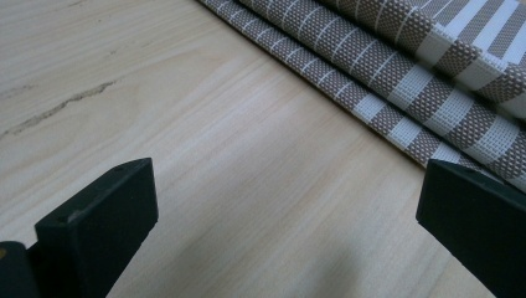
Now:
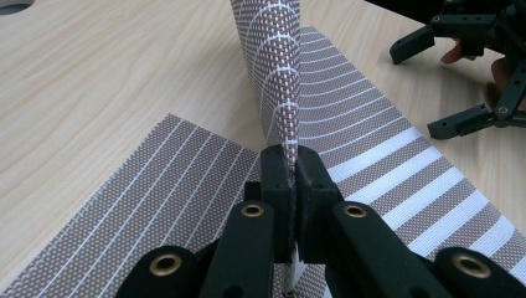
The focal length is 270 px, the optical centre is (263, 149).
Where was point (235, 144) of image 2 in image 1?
out of view
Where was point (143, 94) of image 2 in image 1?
out of view
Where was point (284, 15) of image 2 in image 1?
out of view
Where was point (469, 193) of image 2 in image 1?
out of view
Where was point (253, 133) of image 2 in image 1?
out of view
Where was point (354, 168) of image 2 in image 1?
out of view
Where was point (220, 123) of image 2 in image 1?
out of view
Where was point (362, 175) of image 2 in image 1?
out of view
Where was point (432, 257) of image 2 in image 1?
out of view
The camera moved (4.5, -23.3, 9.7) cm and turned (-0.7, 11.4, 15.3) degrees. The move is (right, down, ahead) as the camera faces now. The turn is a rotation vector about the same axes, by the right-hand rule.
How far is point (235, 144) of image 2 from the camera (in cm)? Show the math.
In image 1: out of view, so can't triangulate
Depth by eye ≈ 19.9 cm
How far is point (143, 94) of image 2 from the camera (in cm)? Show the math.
In image 1: out of view, so can't triangulate
Depth by eye ≈ 21.6 cm
